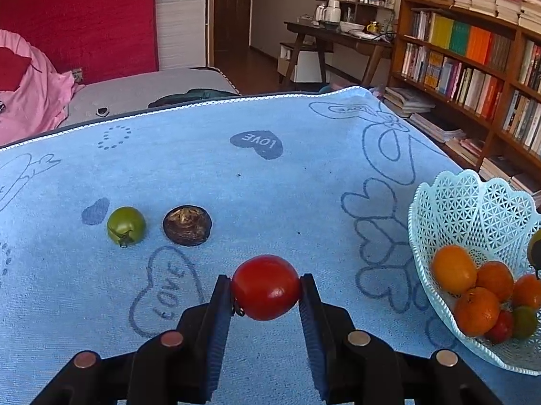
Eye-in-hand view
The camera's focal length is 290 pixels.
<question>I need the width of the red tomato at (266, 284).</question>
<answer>around 1.1 inches</answer>
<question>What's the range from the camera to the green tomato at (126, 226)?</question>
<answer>around 8.8 inches</answer>
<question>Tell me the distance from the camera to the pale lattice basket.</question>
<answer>around 9.8 inches</answer>
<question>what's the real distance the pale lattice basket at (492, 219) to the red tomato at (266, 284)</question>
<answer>around 11.1 inches</answer>
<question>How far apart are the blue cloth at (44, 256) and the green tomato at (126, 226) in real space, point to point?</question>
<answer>around 3.7 inches</answer>
